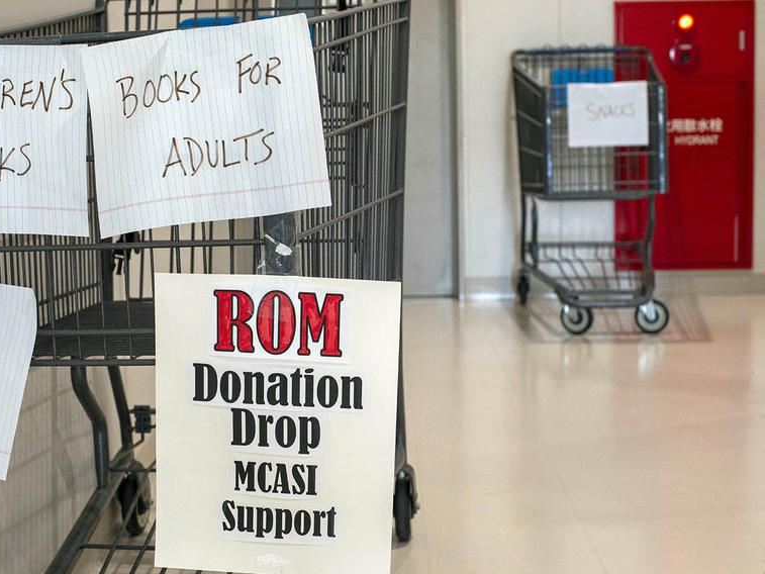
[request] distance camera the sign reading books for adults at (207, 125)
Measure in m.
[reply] Roughly 1.71 m
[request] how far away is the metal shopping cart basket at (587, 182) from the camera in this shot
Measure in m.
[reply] Roughly 4.87 m
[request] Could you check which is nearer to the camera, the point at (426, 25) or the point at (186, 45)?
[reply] The point at (186, 45)
